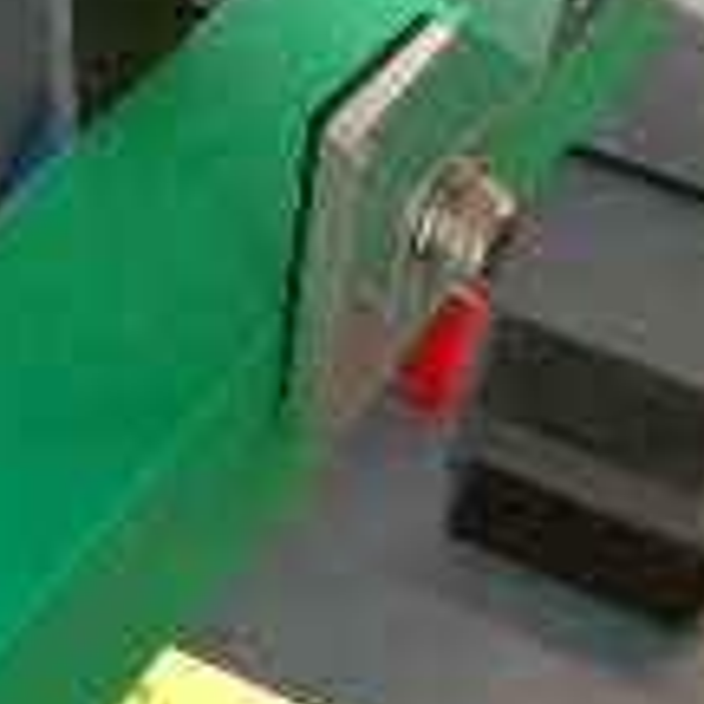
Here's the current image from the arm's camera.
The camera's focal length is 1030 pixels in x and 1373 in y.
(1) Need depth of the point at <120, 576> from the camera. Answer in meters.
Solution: Approximately 0.130 meters.
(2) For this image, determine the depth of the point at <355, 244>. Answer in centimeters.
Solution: Looks like 12.4 centimeters.
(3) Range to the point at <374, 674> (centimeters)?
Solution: Around 46.2 centimeters.
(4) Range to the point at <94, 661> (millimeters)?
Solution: Maybe 133 millimeters.
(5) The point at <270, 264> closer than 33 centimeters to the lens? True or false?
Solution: true
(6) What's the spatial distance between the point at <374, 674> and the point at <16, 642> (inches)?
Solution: 14.2 inches
